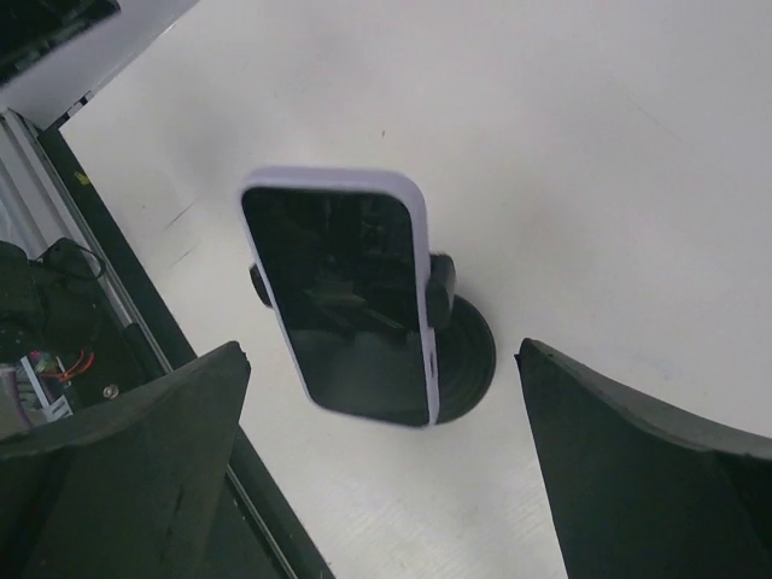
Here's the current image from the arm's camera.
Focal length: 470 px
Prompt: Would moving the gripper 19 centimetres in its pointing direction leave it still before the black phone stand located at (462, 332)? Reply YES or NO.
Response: NO

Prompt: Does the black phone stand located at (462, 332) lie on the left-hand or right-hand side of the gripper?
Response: right

